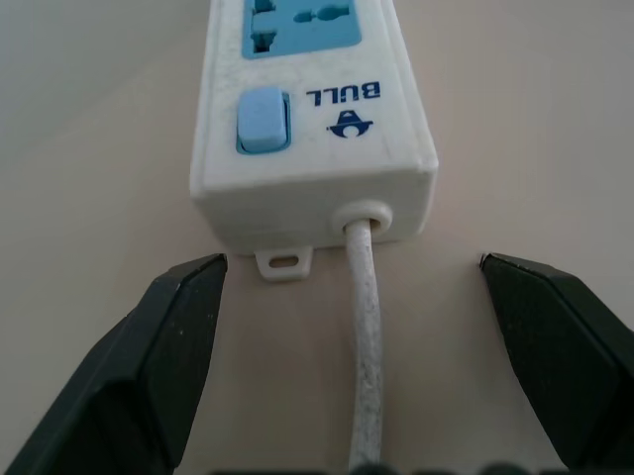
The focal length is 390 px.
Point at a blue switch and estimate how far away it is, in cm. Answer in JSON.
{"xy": [263, 109], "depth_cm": 8.7}
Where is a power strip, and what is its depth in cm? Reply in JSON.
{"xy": [313, 143], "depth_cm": 8.5}
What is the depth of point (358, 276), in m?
0.089
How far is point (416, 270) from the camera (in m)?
0.103
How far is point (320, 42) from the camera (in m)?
0.097
